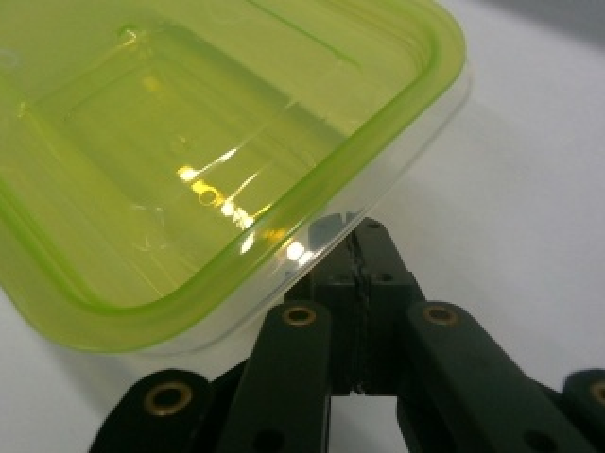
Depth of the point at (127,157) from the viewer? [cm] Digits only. 14.6
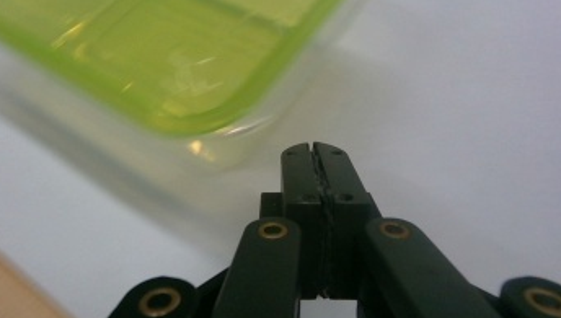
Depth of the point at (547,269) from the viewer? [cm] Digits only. 12.6
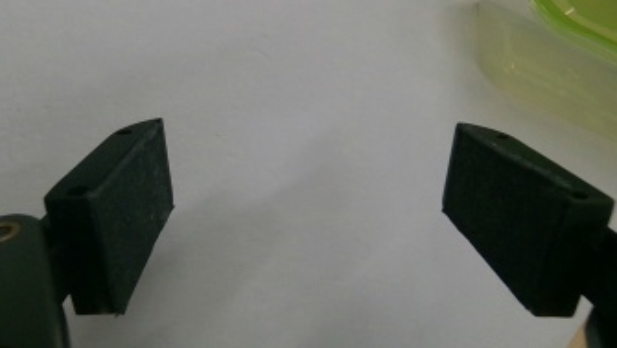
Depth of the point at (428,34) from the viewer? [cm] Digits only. 22.6
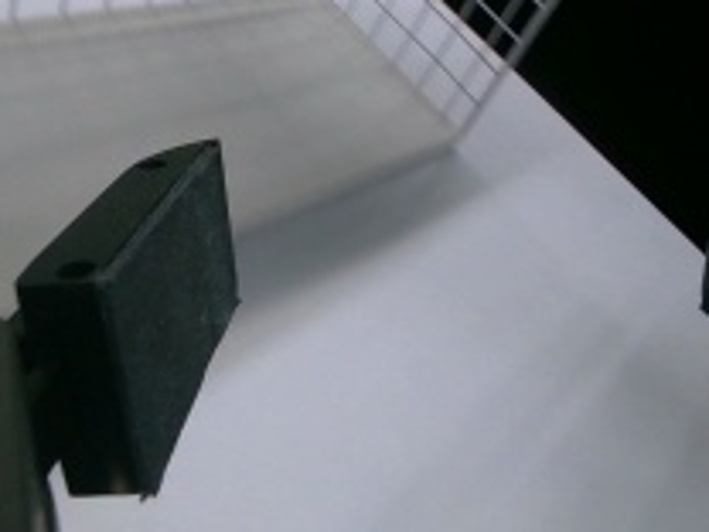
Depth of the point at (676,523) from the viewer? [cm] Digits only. 37.1
